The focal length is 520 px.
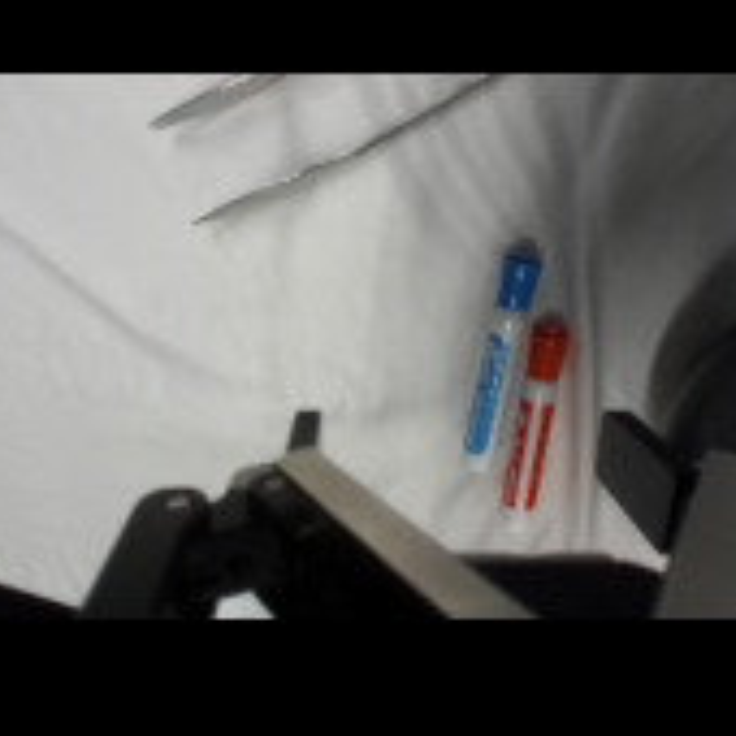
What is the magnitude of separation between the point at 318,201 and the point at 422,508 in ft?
0.626

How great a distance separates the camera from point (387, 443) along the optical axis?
31.3 cm

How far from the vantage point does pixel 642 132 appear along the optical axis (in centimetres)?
22.7

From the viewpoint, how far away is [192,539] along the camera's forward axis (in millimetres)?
98

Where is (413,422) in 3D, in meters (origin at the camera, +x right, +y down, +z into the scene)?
(0.026, 0.031, 0.304)

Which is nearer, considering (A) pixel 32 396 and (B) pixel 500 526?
(B) pixel 500 526

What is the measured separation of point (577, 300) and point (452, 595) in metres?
0.217

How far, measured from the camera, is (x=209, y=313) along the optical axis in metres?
0.308

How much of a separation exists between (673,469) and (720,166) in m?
0.178

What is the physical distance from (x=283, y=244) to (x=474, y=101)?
0.118 meters

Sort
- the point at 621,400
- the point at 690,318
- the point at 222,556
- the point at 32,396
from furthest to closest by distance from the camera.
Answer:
1. the point at 32,396
2. the point at 621,400
3. the point at 690,318
4. the point at 222,556

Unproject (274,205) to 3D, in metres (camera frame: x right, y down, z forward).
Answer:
(-0.050, -0.087, 0.275)

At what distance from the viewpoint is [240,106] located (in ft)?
0.854

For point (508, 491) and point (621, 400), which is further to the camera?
point (508, 491)

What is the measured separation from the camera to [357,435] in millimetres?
315

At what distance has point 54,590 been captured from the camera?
43.4cm

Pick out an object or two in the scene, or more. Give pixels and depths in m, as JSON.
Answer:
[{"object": "white bench", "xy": [67, 339], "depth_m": 0.338}, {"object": "red pen", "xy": [534, 413], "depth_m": 0.282}, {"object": "blue pen", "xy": [500, 348], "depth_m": 0.271}]

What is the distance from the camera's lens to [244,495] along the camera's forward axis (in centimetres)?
10.9
